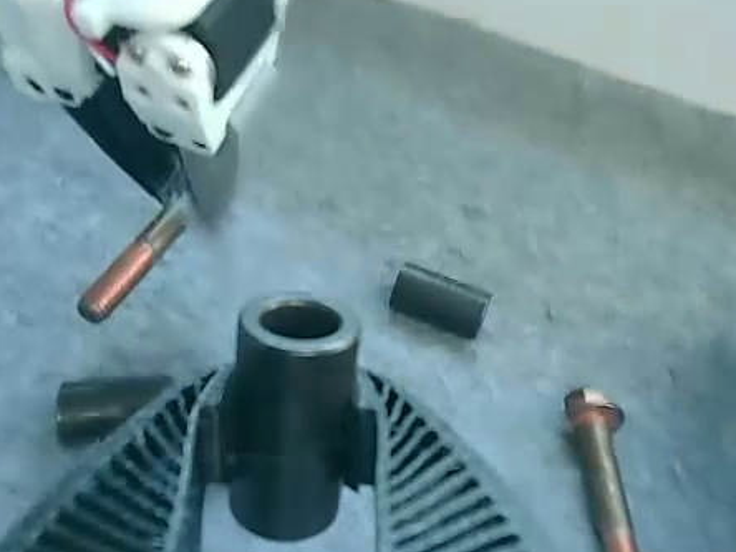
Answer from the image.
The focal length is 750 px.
direct distance pixel [82, 20]–the sleeve @ [297, 345] - 0.090 metres
camera proximity the sleeve @ [297, 345] vs pixel [657, 468] - the sleeve @ [297, 345]
pixel [82, 20] camera range - 0.152 metres
camera depth of pixel [169, 445] - 0.105 metres
sensor-to-pixel [494, 272] distance - 0.306 metres
estimated 3D distance, pixel [584, 514] to pixel [610, 279] - 0.112 metres
